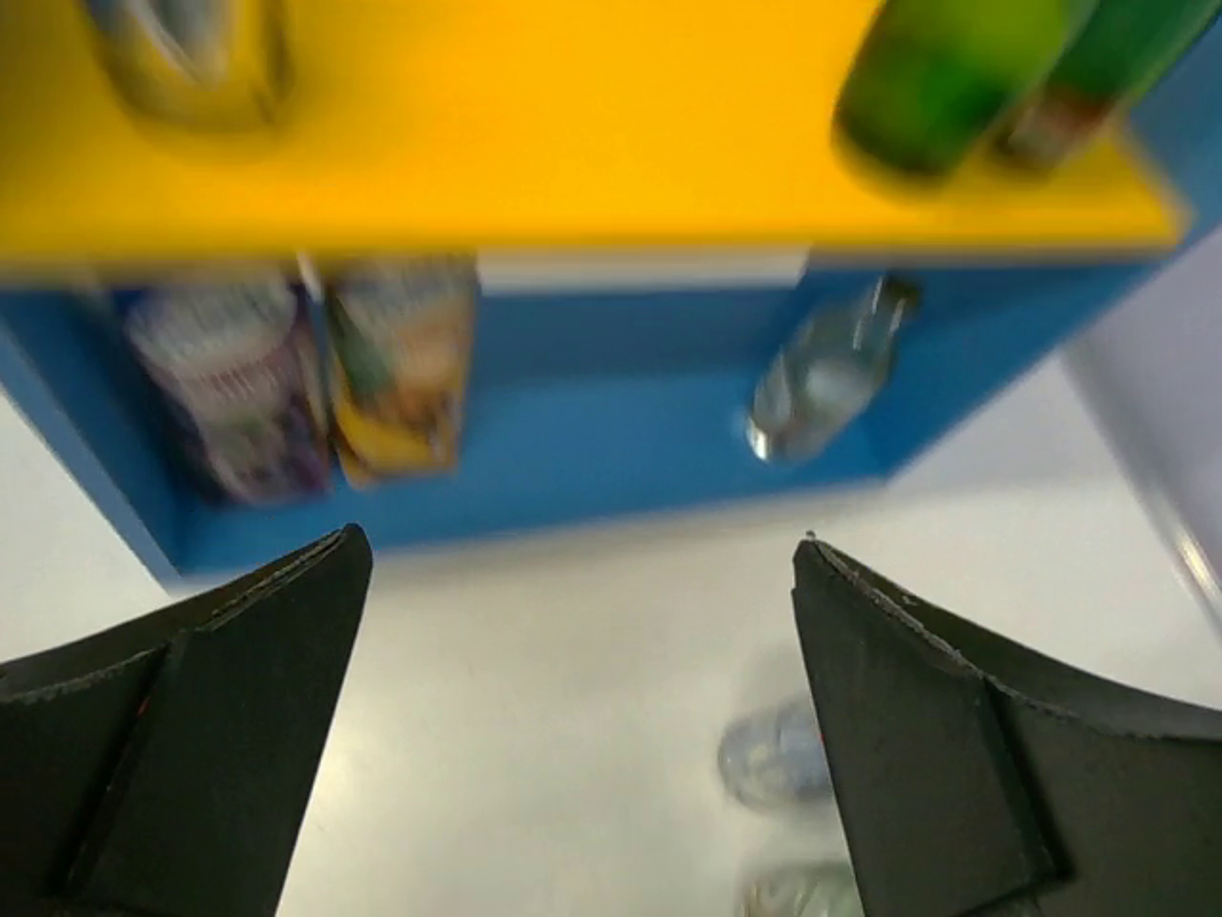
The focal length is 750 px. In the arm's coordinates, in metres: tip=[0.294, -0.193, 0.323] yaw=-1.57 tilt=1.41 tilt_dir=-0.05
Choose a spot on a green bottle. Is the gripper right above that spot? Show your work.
Green bottle: pixel (944, 67)
Going straight down, the gripper lands at: (440, 767)
Offset right in the picture: about 0.128 m
Offset up in the picture: about 0.203 m
Picture right, in the arm's axes = (cos(yaw), sin(yaw)) = (cos(-1.57), sin(-1.57)) = (0.001, -1.000)
Picture up, in the arm's axes = (-sin(yaw), cos(yaw)) = (1.000, 0.001)
Move = offset right * picture right + offset up * picture up = 0.128 * (0.001, -1.000) + 0.203 * (1.000, 0.001) = (0.203, -0.128) m
New position = tip + move = (0.294, -0.193) + (0.203, -0.128) = (0.497, -0.321) m
Length of the move = sqrt(0.203^2 + (-0.128)^2) = 0.240 m
Lined up (within 0.02 m)? 0.240 >= 0.02, so no
